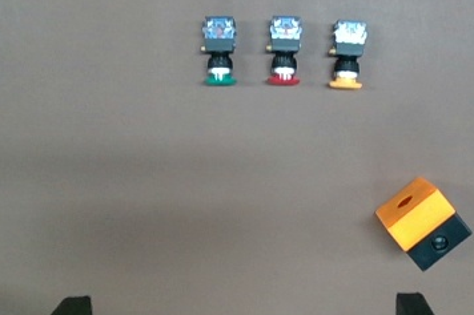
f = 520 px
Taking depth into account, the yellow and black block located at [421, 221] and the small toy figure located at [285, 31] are 0.262 metres apart.
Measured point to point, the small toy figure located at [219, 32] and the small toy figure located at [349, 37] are 0.151 metres apart.
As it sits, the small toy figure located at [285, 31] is 0.027 metres tall.
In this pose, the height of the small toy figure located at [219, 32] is 0.027 metres.
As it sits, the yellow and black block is 0.078 metres tall.
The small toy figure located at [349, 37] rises 0.027 metres from the table.
